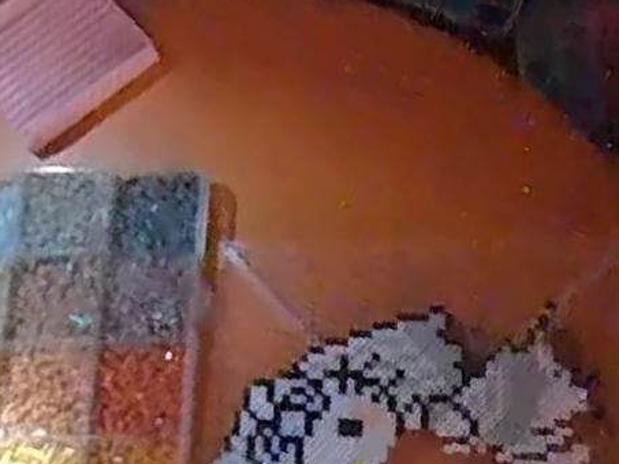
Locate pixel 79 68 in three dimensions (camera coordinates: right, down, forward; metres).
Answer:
(-0.083, -0.060, 0.351)

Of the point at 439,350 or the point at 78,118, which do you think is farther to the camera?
the point at 78,118

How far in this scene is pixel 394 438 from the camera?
284 mm

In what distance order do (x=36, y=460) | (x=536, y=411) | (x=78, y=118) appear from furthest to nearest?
(x=78, y=118)
(x=36, y=460)
(x=536, y=411)

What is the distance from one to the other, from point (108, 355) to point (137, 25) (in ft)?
0.404

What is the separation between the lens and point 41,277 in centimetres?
32.4

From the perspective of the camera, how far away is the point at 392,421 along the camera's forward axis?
28.6 cm

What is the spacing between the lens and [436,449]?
0.918 feet

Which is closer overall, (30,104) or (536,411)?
(536,411)

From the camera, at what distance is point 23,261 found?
0.327 m

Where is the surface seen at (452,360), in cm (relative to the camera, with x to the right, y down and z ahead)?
(4.7, 4.3, 28.6)

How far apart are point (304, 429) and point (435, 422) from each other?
0.142 ft

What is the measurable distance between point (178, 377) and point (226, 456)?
0.103ft

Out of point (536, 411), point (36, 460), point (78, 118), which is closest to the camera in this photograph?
point (536, 411)

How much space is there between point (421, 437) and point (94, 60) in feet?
0.609

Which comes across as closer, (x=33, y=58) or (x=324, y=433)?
(x=324, y=433)

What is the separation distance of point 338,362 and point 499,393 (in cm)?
5.5

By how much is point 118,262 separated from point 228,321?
0.045m

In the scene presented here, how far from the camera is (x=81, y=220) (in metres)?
0.329

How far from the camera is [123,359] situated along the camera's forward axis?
12.22 inches

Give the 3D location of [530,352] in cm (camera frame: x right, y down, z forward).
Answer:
(7.2, 4.0, 28.1)

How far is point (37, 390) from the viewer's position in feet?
1.022

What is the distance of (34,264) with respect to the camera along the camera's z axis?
1.072 feet
